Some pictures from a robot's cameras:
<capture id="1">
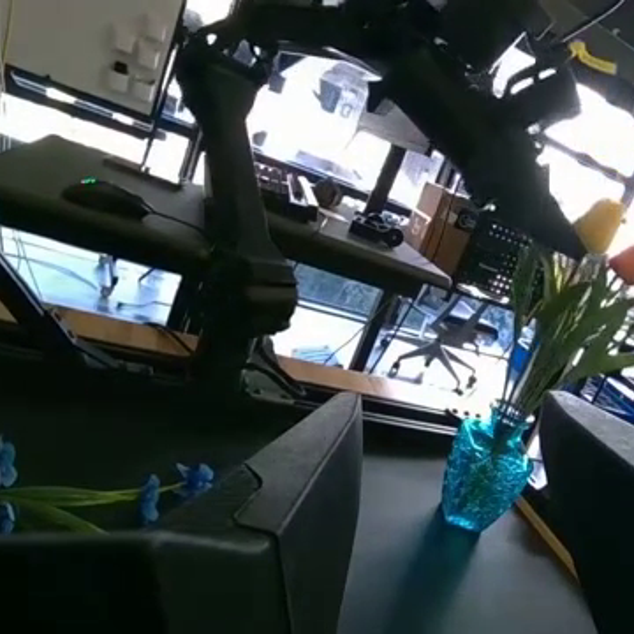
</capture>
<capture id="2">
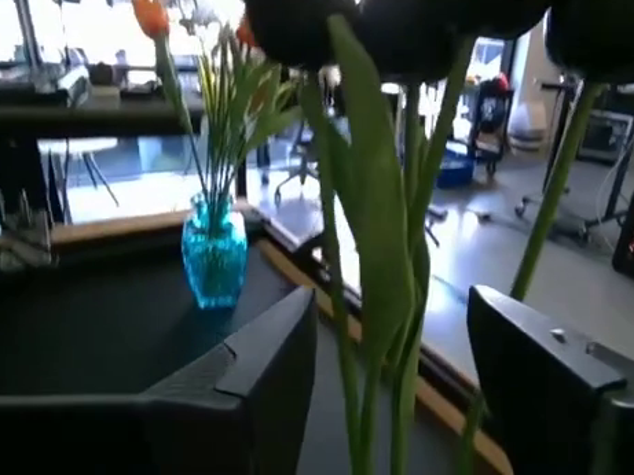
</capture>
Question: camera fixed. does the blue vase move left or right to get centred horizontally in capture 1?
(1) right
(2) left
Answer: 2

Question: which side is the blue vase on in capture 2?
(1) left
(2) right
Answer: 1

